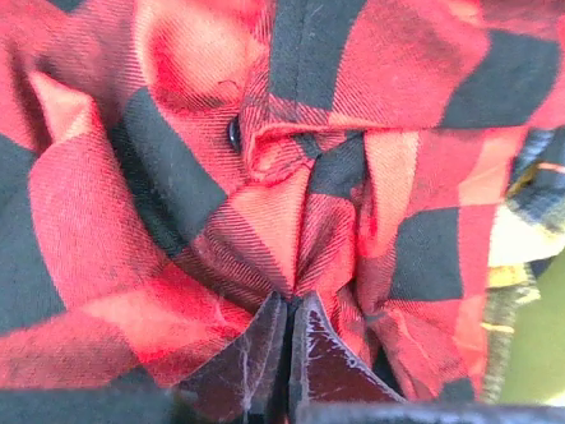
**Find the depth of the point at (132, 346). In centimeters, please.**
About 13.6 centimeters from the camera.

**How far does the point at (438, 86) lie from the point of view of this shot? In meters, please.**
About 0.139 meters from the camera.

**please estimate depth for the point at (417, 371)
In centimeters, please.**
Roughly 17.1 centimeters from the viewpoint.

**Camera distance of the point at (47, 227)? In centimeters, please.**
Estimated at 13.0 centimeters.

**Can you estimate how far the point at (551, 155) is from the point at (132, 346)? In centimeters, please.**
Approximately 17.9 centimeters.

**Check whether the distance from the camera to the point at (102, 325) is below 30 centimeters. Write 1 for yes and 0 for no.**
1

